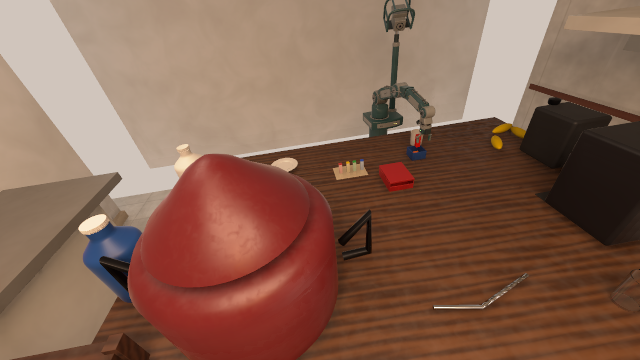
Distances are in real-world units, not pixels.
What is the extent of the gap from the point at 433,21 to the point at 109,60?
385.9 cm

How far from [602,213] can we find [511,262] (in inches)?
16.52

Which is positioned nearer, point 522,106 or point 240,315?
point 240,315

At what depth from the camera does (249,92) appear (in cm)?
325.1

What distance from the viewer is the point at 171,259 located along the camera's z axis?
62.0 cm

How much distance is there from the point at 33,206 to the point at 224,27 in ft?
7.84

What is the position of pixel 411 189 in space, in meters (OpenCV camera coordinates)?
(0.535, 0.056, 1.457)

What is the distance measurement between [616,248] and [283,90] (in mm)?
3194

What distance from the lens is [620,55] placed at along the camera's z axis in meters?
1.82

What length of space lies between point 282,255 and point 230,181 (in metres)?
0.25

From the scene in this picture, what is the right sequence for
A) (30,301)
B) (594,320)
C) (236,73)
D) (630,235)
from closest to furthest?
1. (594,320)
2. (630,235)
3. (30,301)
4. (236,73)

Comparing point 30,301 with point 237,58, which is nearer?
point 30,301

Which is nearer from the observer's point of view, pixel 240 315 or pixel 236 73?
pixel 240 315

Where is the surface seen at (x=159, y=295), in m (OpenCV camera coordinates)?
(-0.406, 0.292, 0.630)

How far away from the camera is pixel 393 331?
857 millimetres

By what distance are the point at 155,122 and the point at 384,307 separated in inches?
142.15

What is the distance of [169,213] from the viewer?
672 millimetres

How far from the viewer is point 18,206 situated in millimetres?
1516

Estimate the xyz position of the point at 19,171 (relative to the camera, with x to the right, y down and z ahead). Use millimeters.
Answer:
(-2235, -63, 1853)

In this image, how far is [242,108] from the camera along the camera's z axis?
11.006ft

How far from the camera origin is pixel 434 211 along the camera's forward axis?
1.29 meters

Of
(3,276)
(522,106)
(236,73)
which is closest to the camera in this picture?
(3,276)

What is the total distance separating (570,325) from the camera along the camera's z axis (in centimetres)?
81.6
